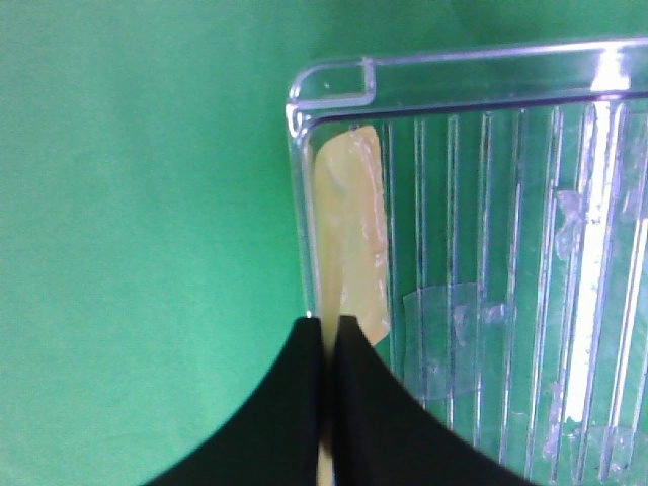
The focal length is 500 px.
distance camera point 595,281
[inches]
Approximately 7.4 in
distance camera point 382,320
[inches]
Approximately 7.4 in
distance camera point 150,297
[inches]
Approximately 7.6 in
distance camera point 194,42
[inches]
Approximately 6.4 in
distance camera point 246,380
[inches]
Approximately 8.1 in
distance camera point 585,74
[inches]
Approximately 6.4 in
